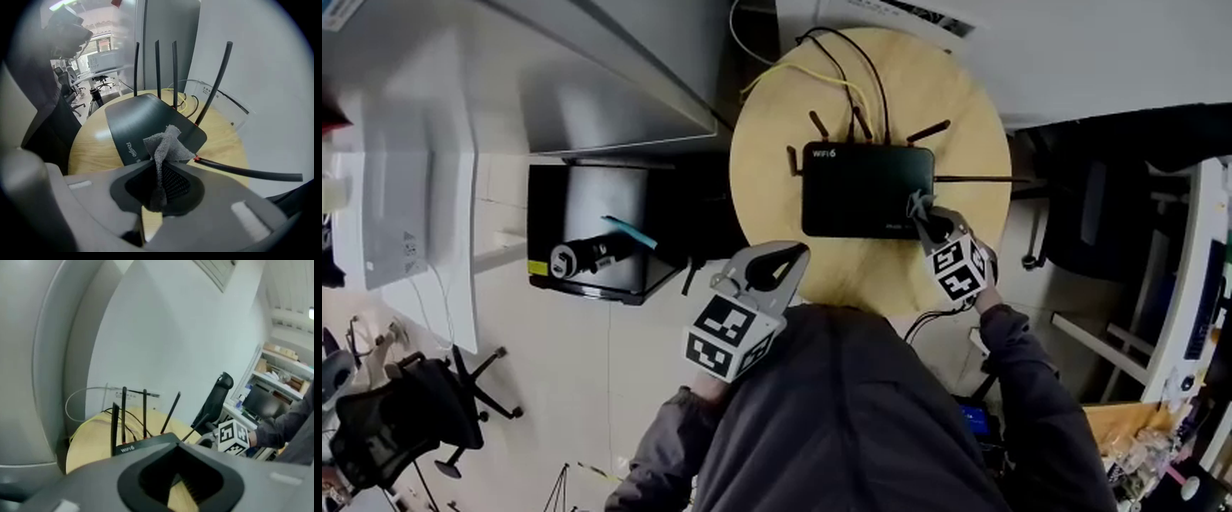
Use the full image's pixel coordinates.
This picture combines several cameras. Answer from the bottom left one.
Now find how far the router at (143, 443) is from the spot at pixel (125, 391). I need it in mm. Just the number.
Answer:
192
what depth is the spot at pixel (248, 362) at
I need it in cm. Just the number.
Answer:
133.0
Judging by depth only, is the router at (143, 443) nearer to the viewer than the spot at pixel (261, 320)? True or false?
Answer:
True.
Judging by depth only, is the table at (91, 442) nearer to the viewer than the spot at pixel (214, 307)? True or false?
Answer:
True.
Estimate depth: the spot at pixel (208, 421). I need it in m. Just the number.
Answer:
1.156
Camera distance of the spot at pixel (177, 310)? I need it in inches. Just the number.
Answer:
18.5
